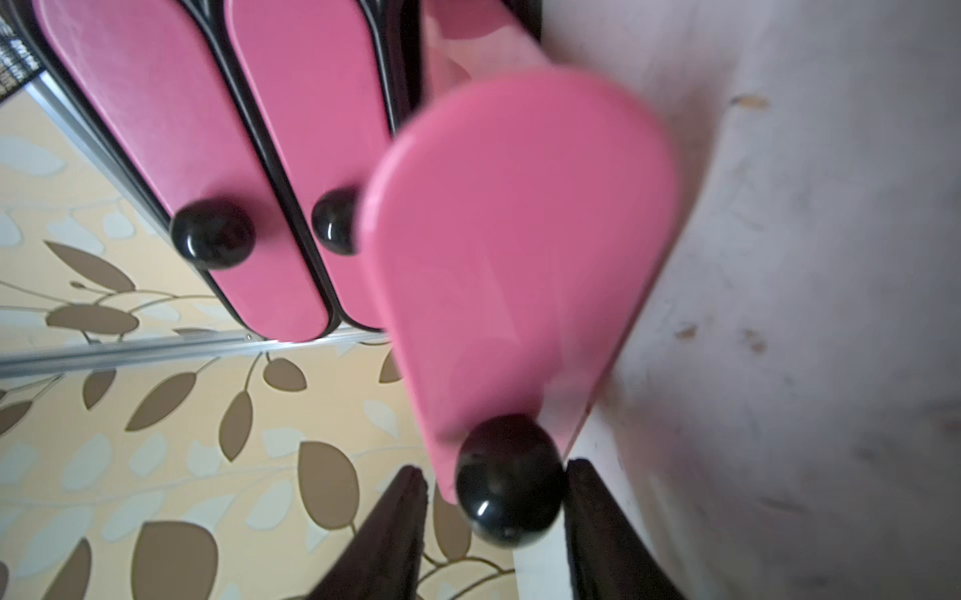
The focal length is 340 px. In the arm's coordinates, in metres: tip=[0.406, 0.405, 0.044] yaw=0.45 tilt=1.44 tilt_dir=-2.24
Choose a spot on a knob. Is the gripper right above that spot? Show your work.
Knob: at (509, 481)
Spot straight below the gripper: (635, 461)
Error right in the image ≈ 0.003 m
Error up in the image ≈ 0.020 m (measured in the arm's xy plane; from this camera angle, the point appears below the landing spot)
Image right, in the arm's axes = (cos(yaw), sin(yaw)) = (cos(0.45), sin(0.45)) = (0.900, 0.435)
Image up, in the arm's axes = (-sin(yaw), cos(yaw)) = (-0.435, 0.900)
Move = error right × image right + error up × image up = 0.003 × (0.900, 0.435) + 0.020 × (-0.435, 0.900) = (-0.006, 0.019) m
New position = tip + move = (0.406, 0.405) + (-0.006, 0.019) = (0.400, 0.424) m
Distance to move = √((-0.006)² + 0.019²) = 0.01992 m
Lined up (within 0.02 m)? 0.01992 < 0.02, so yes
